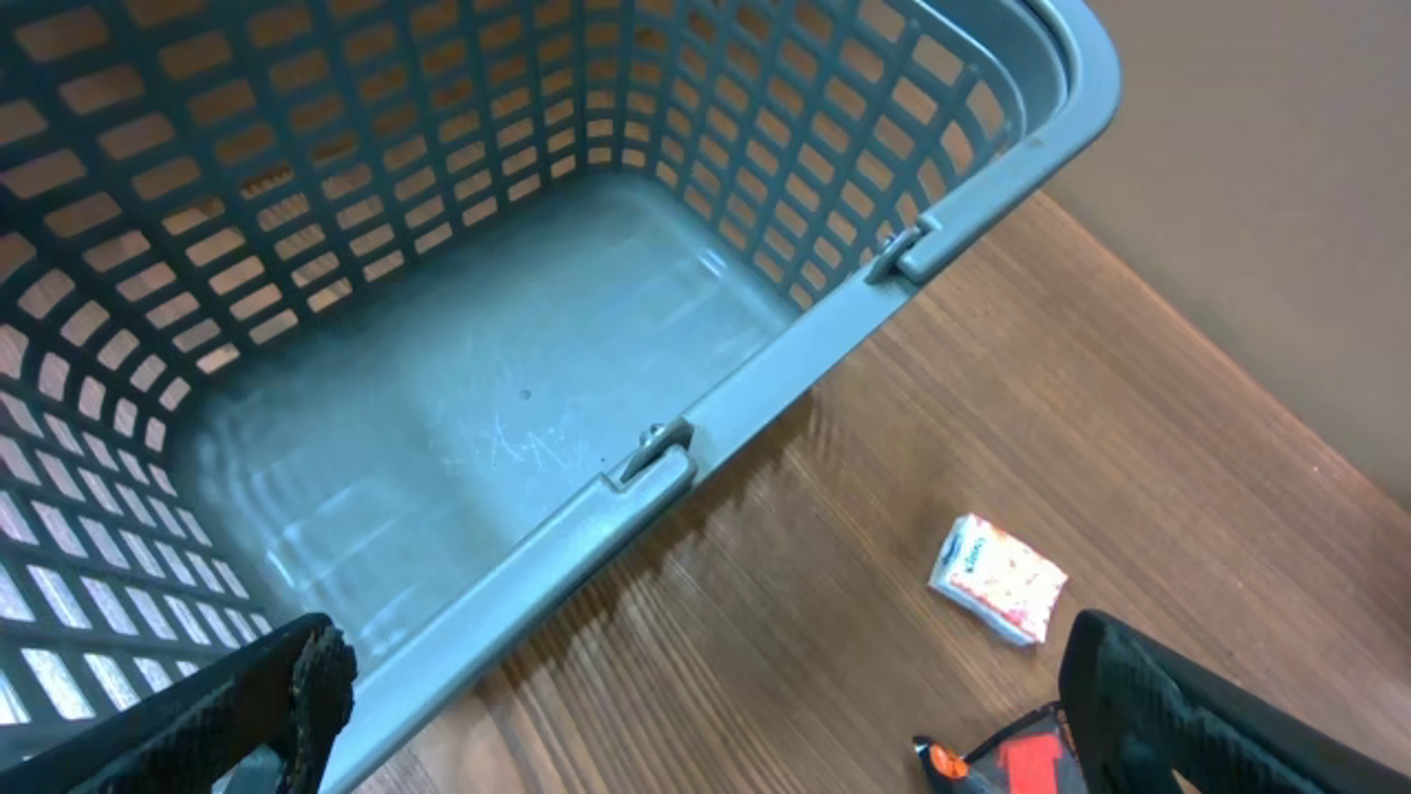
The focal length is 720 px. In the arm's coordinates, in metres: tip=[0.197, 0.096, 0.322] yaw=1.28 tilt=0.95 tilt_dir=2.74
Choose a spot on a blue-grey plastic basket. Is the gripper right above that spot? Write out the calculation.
Blue-grey plastic basket: at (448, 254)
Where the gripper would land: (605, 742)
Gap right in the picture ≈ -0.125 m
Gap up in the picture ≈ 0.289 m
Picture right, in the arm's axes = (cos(yaw), sin(yaw)) = (cos(1.28), sin(1.28)) = (0.287, 0.958)
Picture up, in the arm's axes = (-sin(yaw), cos(yaw)) = (-0.958, 0.287)
Move = gap right · picture right + gap up · picture up = -0.125 · (0.287, 0.958) + 0.289 · (-0.958, 0.287) = (-0.313, -0.037) m
Goal = tip + move = (0.197, 0.096) + (-0.313, -0.037) = (-0.116, 0.059) m
Length of the move = √((-0.313)² + (-0.037)²) = 0.315 m
Lined up (within 0.02 m)? 0.315 ≥ 0.02, so no
